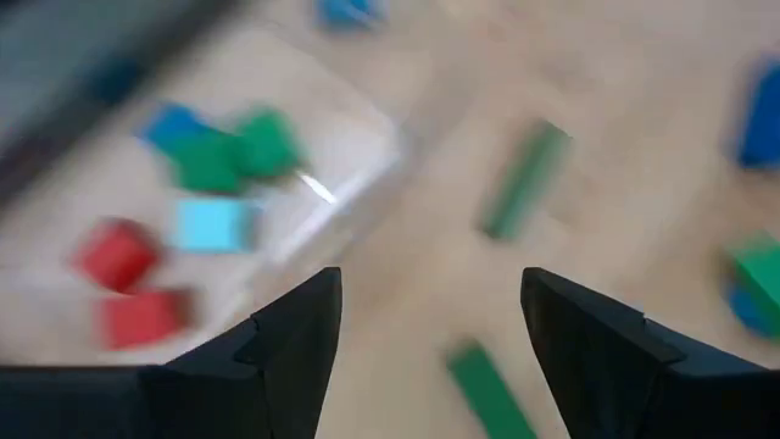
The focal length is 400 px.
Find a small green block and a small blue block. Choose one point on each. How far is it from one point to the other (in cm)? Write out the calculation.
Small green block: pixel (269, 151), depth ≈ 22.8 cm
Small blue block: pixel (215, 221), depth ≈ 22.3 cm
Offset across the image ≈ 5.0 cm
Depth offset = 22.8 - 22.3 = 0.5 cm
Straight-line distance = sqrt(offset across the image^2 + depth offset^2) = sqrt(5.0^2 + 0.5^2) = 5.0 cm
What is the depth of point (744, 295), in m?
0.244
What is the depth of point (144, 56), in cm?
24.0
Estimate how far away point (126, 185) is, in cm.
24.4
